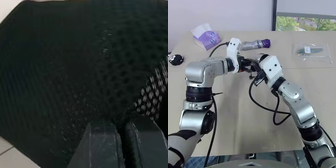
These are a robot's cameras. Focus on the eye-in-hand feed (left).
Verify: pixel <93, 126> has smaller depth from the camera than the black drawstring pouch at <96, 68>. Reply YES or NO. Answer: YES.
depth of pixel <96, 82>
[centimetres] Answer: It's about 10.9 cm away.
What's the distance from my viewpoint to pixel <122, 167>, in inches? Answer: 2.6 in from the camera.
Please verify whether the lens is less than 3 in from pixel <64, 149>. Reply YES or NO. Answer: NO.
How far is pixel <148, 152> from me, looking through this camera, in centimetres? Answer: Looks like 7.1 cm.
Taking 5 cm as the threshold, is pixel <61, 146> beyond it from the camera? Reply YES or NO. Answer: YES.
